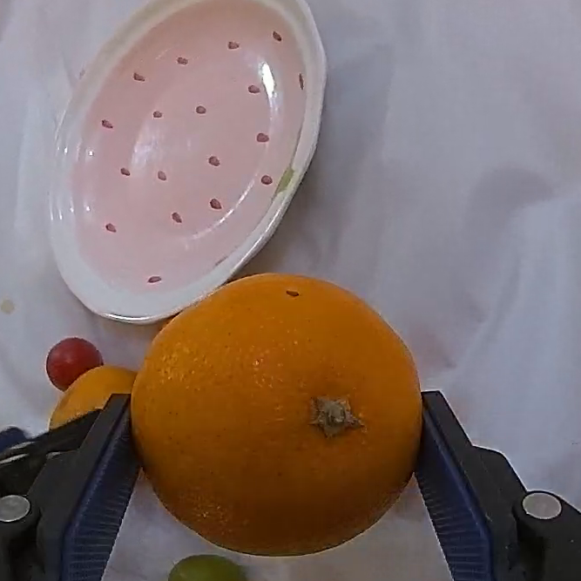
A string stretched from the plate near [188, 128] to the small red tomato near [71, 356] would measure 5.6 in.
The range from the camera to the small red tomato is 10.6 in.
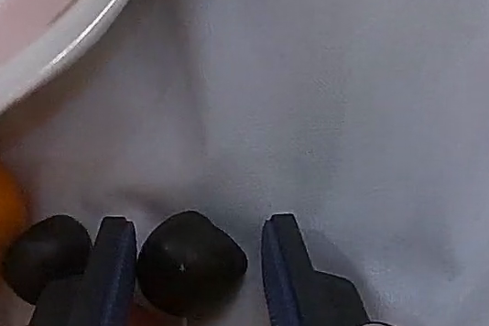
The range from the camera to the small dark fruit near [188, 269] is 4.4 in.
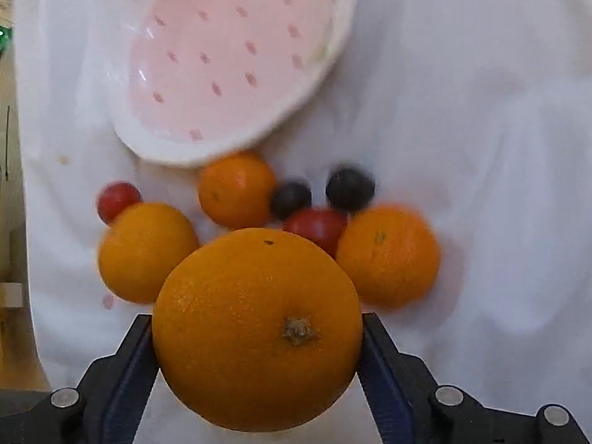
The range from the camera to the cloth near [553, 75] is 5.3 in.
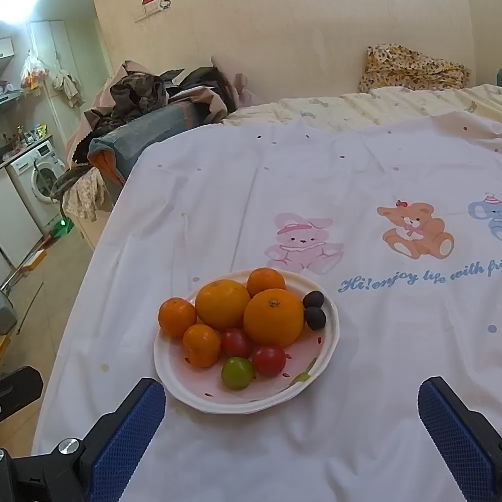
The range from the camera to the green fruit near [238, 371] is 11.0 in.
